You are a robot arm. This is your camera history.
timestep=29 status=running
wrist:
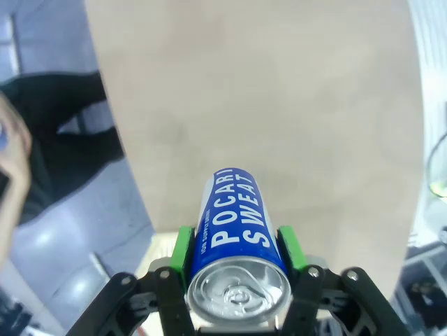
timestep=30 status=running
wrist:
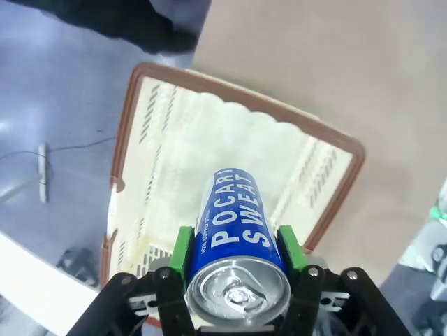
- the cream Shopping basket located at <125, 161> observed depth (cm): 28
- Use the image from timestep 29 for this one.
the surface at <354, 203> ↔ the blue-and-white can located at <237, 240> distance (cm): 44
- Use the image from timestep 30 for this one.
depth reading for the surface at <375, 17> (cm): 33
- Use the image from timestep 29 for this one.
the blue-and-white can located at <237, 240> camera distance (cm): 11
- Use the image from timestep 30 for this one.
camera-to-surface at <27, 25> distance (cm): 121
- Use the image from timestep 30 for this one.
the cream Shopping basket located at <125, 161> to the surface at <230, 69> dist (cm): 24
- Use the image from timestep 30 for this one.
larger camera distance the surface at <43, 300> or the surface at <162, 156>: surface at <43, 300>
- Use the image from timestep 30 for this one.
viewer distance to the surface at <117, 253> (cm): 36
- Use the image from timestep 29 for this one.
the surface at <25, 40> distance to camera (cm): 118
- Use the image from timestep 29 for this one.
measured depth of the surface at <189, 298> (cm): 11
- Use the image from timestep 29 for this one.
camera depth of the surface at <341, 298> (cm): 9
